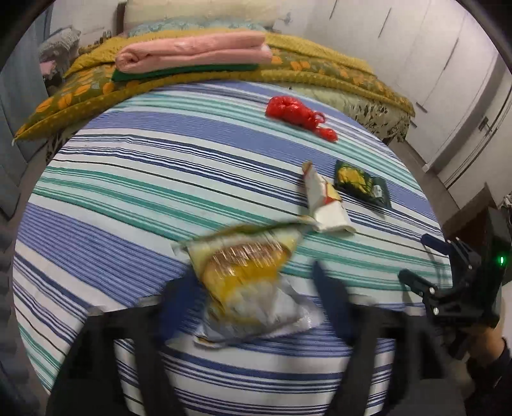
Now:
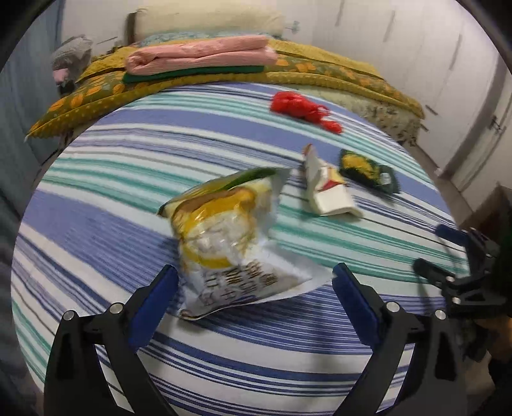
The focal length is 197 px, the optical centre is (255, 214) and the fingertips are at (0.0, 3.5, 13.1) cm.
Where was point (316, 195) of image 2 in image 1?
[314, 212]
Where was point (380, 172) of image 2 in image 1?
[373, 184]
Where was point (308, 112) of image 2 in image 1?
[304, 119]
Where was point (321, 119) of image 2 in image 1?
[317, 126]
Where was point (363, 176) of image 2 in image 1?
[357, 190]
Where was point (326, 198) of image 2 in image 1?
[323, 215]
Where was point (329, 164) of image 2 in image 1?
[325, 177]
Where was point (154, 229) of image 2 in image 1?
[159, 252]
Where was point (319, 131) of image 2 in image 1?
[314, 139]
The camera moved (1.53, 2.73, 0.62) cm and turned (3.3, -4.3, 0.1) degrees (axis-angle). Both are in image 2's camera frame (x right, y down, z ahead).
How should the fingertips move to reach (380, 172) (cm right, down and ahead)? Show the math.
Same point in image 1: (373, 184)
Lens distortion: too large to triangulate
Depth ≈ 21.4 cm
Right of the camera ≈ 16.2 cm
Down from the camera ≈ -5.4 cm
Offset = (right, down, depth) - fingertips = (16.2, -5.4, 21.4) - (0.0, 3.5, 13.1) = (16.2, -8.9, 8.3) cm
Between the fingers? no
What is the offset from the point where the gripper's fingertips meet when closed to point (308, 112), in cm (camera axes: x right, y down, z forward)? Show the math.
Same point in image 1: (304, 119)
Lens distortion: too large to triangulate
Depth ≈ 27.4 cm
Right of the camera ≈ 8.3 cm
Down from the camera ≈ -16.2 cm
Offset = (right, down, depth) - fingertips = (8.3, -16.2, 27.4) - (0.0, 3.5, 13.1) = (8.3, -19.7, 14.3) cm
Between the fingers? no
